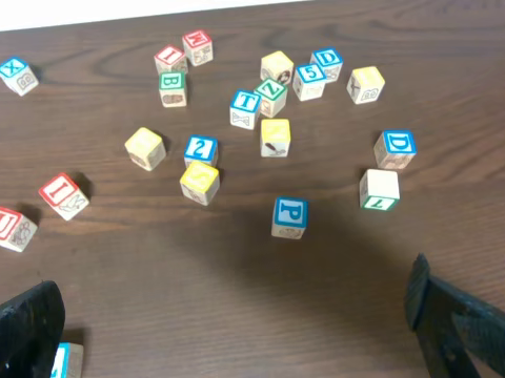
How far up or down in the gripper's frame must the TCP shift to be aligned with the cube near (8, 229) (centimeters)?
down by 9.5cm
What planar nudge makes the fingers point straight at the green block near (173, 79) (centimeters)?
left by 7.2cm, up by 2.0cm
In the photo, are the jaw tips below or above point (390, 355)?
above
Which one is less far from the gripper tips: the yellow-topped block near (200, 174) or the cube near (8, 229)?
the yellow-topped block
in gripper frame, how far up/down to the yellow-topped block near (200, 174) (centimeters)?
down by 5.9cm
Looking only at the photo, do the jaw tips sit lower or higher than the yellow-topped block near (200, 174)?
lower
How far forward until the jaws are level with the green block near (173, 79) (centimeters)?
about 35.2cm
